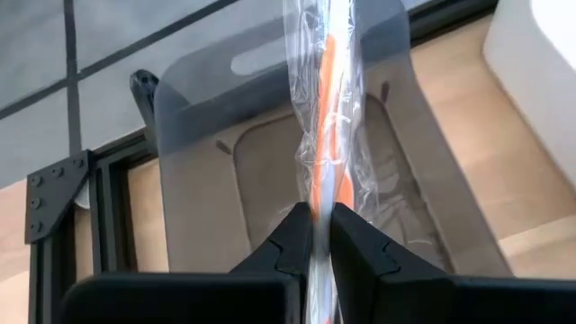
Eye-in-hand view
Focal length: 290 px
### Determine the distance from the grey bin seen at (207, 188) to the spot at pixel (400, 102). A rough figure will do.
0.16 m.

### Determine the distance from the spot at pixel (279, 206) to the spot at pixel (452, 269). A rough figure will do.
0.11 m.

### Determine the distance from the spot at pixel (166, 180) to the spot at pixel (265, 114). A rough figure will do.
0.10 m.

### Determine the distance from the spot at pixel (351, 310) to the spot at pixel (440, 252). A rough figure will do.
0.13 m.

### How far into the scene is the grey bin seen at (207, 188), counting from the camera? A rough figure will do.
0.23 m.

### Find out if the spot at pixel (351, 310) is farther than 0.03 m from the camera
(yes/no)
Yes.

